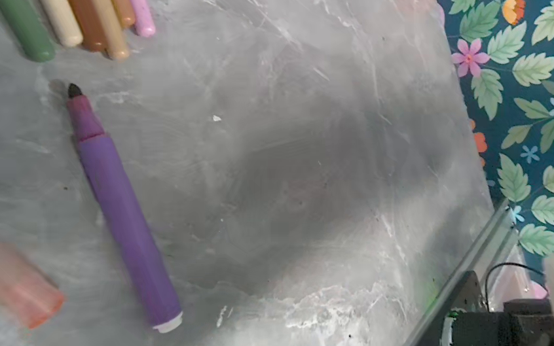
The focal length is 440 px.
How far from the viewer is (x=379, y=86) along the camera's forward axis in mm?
448

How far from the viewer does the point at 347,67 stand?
0.410 metres

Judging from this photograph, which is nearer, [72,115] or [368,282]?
[72,115]

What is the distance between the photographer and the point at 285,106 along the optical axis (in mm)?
345

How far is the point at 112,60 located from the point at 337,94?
19.7 centimetres

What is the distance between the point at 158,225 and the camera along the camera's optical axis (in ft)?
0.858

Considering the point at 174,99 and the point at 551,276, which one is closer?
the point at 551,276

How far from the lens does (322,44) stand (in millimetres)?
389

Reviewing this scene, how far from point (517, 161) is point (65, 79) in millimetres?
640

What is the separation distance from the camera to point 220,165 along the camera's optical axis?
0.295 m

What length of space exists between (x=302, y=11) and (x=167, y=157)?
0.599 feet

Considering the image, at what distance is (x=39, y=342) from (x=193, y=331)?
0.074 meters

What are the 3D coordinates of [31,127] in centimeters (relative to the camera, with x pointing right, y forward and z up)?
(-10.8, 22.7, 2.1)

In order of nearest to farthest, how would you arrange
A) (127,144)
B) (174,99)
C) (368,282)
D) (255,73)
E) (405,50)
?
(127,144) → (174,99) → (255,73) → (368,282) → (405,50)

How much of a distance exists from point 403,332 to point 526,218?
1.302 feet

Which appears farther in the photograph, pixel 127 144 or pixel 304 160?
pixel 304 160

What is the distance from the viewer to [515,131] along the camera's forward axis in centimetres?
64.1

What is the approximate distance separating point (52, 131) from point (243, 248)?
0.407ft

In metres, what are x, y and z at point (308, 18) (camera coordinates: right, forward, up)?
(0.029, 0.379, 0.127)

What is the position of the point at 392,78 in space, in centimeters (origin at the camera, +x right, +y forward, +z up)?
(13.0, 47.1, 9.9)

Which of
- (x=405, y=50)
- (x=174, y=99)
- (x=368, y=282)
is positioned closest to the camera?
(x=174, y=99)

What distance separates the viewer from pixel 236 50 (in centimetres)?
31.8

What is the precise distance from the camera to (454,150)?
0.559 metres
